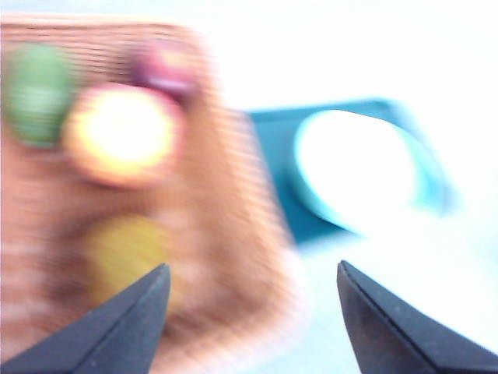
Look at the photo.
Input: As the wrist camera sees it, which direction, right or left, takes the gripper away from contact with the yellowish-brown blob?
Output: Right.
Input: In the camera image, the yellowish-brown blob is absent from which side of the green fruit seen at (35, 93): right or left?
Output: Left.
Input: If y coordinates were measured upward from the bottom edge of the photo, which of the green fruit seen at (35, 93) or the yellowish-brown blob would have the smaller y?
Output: The yellowish-brown blob.
